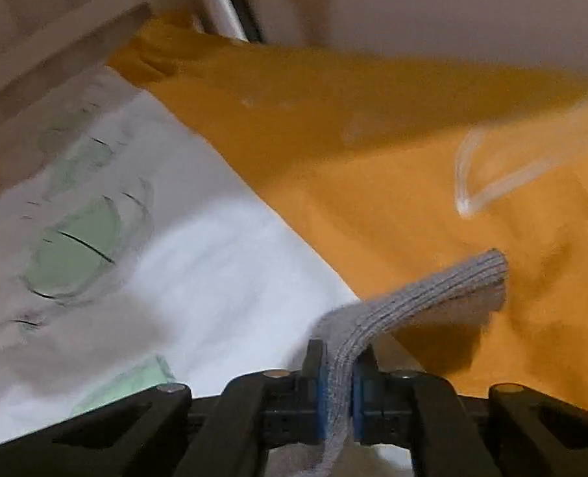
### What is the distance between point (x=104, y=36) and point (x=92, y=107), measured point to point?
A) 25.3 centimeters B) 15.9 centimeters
A)

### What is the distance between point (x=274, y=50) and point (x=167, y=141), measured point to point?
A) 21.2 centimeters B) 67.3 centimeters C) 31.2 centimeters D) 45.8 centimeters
A)

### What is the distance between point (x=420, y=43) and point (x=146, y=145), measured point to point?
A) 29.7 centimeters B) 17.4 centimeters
A)

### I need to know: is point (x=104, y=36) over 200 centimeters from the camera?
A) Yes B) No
B)

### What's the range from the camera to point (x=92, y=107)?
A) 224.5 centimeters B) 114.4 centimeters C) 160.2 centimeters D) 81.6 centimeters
D)

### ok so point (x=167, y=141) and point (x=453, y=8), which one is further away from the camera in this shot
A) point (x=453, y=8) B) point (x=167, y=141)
B)

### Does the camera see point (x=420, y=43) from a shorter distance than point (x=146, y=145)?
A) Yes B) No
A)

